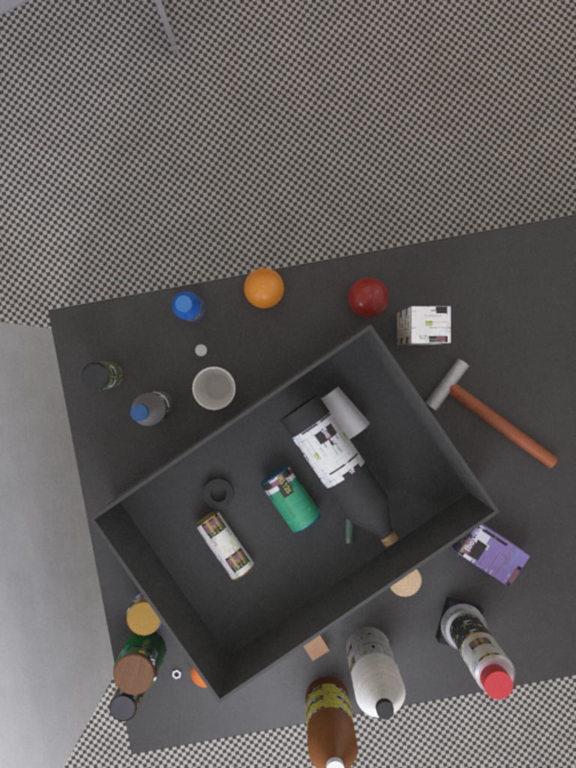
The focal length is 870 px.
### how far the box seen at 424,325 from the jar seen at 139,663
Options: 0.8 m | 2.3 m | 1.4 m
0.8 m

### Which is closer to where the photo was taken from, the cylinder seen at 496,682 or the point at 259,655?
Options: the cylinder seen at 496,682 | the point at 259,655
the cylinder seen at 496,682

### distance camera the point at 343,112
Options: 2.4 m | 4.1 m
2.4 m

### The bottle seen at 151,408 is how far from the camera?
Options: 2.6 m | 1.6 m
1.6 m

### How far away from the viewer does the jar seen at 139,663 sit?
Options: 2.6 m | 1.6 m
1.6 m

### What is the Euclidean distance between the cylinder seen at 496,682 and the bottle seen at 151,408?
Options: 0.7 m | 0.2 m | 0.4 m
0.7 m

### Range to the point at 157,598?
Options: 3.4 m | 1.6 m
1.6 m

